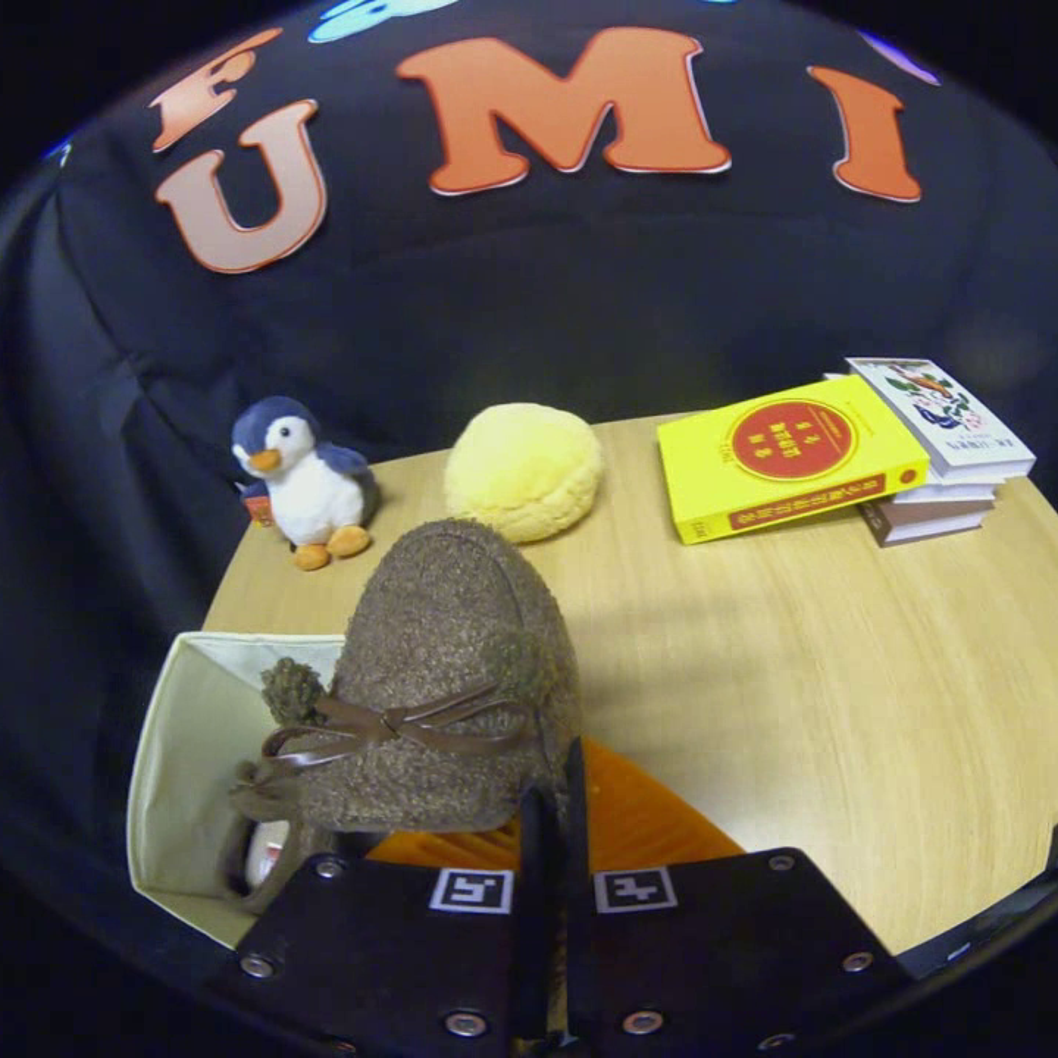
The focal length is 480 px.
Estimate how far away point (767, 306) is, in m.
0.508
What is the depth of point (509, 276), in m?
0.520
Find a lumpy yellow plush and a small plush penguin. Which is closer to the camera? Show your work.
Lumpy yellow plush: at (526, 453), depth ≈ 44.7 cm
Small plush penguin: at (318, 479), depth ≈ 50.3 cm
Comparison: 44.7 < 50.3
Closer: lumpy yellow plush
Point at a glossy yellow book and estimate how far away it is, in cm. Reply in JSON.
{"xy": [795, 453], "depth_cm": 43.7}
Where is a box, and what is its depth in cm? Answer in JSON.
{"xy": [207, 729], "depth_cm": 27.8}
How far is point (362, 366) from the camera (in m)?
0.651
